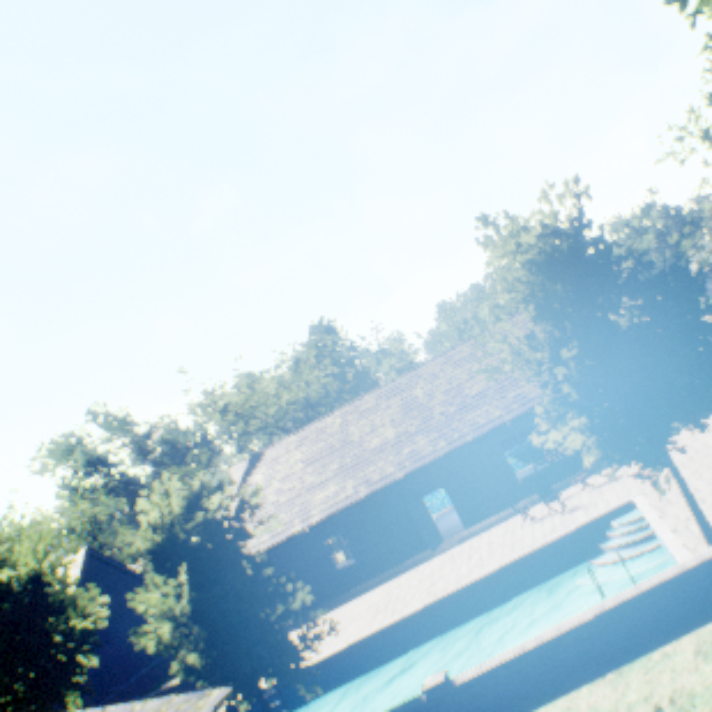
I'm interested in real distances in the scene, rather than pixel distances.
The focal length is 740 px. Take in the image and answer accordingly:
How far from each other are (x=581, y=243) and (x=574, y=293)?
0.98m

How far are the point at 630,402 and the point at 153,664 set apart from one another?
33.9 meters

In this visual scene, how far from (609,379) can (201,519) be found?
810 centimetres

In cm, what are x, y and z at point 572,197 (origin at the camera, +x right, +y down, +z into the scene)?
(400, -288, 1299)

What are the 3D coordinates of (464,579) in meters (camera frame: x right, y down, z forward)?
(3.61, 7.24, 23.47)

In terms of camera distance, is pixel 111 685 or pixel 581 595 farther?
pixel 111 685

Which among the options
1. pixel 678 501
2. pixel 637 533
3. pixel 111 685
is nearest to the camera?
pixel 678 501

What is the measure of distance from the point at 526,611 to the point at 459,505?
10.4m

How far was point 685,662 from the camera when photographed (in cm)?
1039

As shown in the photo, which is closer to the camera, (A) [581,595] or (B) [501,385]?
(A) [581,595]

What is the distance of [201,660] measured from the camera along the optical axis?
13.8 meters

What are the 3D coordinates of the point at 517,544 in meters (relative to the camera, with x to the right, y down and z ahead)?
(5.50, 6.37, 24.09)

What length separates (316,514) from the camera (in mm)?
34127

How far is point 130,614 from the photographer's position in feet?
142

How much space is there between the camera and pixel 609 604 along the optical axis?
12.0m

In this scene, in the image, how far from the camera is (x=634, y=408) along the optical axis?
12478 millimetres

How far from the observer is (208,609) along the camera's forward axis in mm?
13645

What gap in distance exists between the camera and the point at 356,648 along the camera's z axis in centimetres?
2345

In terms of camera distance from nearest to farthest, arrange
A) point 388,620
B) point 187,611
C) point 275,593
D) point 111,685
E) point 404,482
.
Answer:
point 187,611 → point 275,593 → point 388,620 → point 404,482 → point 111,685

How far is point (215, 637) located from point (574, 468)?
2114 cm

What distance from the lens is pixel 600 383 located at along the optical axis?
41.5ft

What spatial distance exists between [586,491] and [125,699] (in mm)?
24099

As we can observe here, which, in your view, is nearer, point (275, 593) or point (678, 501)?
point (275, 593)
